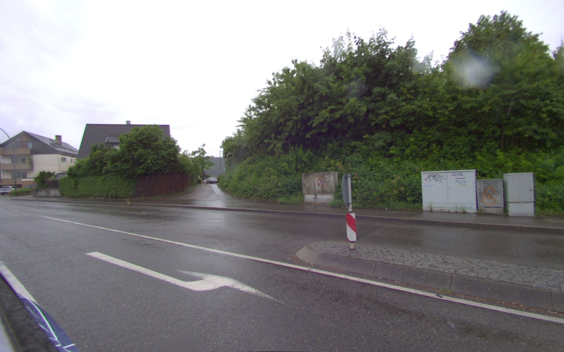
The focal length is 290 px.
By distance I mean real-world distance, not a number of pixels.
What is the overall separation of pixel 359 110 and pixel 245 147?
15785 millimetres

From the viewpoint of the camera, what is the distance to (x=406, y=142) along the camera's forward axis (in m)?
14.8

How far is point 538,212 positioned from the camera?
10062 millimetres

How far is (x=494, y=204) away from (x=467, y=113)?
5059 mm

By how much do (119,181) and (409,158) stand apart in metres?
20.5

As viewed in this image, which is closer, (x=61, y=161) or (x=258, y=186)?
(x=258, y=186)

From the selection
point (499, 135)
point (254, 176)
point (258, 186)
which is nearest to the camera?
point (499, 135)

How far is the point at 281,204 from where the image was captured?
15.6 meters

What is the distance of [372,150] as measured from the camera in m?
15.7

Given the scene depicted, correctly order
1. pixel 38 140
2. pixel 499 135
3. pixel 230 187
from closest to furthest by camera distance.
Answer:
pixel 499 135, pixel 230 187, pixel 38 140

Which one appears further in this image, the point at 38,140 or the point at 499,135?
the point at 38,140

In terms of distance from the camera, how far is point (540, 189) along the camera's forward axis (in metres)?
10.6

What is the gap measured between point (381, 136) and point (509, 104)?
543 cm

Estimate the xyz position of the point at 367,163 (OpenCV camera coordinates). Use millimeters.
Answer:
(4657, -569, 15151)

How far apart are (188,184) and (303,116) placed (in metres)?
17.3

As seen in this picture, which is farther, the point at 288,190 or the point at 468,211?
the point at 288,190

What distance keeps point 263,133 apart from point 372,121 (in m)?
7.39

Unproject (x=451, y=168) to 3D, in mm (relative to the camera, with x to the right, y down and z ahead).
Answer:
(7610, -291, 12829)

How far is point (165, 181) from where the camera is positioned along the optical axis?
75.1 ft

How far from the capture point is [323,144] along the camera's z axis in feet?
63.8

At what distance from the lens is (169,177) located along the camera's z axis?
75.9 ft

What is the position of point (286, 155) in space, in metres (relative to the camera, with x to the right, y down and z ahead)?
(0.60, -1.35, 20.21)

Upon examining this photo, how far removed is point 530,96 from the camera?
41.1 feet
